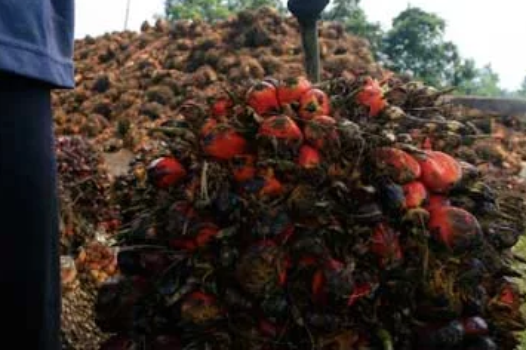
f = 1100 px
The range from the camera to the red palm fruit located at (455, 229) is 88.6 centimeters.
Measured from the camera, pixel (248, 134) is 91.1 centimeters away.
Relative to the camera, pixel (371, 242) sits at a depth of 87.0 centimeters.
